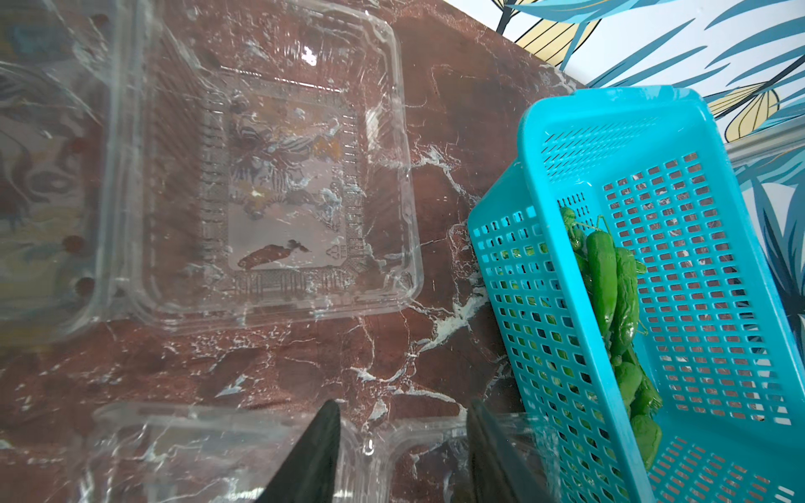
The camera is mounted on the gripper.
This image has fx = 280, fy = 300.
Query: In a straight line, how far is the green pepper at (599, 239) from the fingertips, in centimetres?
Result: 26 centimetres
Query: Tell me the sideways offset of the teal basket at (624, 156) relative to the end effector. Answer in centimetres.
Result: right: 24 centimetres
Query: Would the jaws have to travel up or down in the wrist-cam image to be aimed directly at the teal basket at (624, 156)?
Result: up
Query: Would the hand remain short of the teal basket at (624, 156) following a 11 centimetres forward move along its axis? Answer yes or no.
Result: yes
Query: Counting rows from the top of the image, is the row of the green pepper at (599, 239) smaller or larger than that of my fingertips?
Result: smaller
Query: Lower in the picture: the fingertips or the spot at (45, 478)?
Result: the spot at (45, 478)
